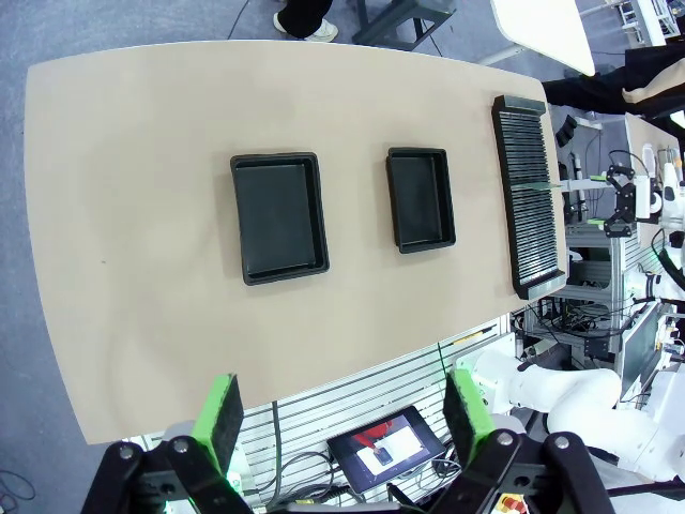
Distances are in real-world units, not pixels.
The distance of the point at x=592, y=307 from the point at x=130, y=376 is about 279.1 centimeters.
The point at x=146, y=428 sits 51.4 centimeters from the camera.
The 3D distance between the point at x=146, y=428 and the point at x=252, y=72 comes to 59.4 centimeters.
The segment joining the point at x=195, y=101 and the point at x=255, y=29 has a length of 113.7 centimeters.
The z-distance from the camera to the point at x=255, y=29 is 138.7 centimeters.
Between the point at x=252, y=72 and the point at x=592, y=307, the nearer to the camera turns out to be the point at x=252, y=72.
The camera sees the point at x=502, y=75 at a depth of 83.3 centimeters.
